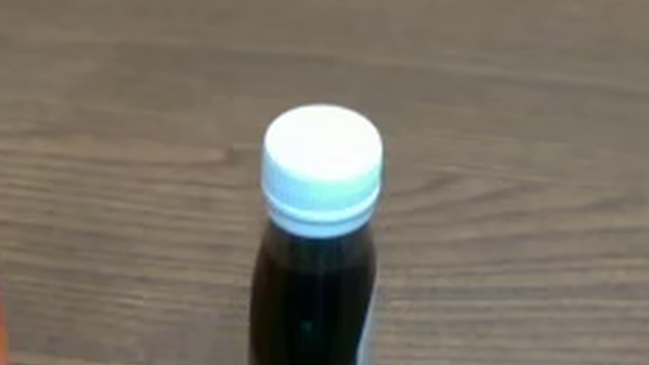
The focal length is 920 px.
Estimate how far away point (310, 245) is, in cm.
22.0
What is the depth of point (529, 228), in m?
0.373
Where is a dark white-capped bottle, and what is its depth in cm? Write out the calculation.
Pixel: (321, 144)
Endpoints: (254, 294), (372, 303)
Apparent span = sqrt((372 - 254)^2 + (303 - 294)^2) = 118 px
Physical span: about 3.0 cm
Depth = focal length * physical span / apparent span = 920 * 3.0 / 118 = 23.4 cm
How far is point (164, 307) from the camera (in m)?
0.317
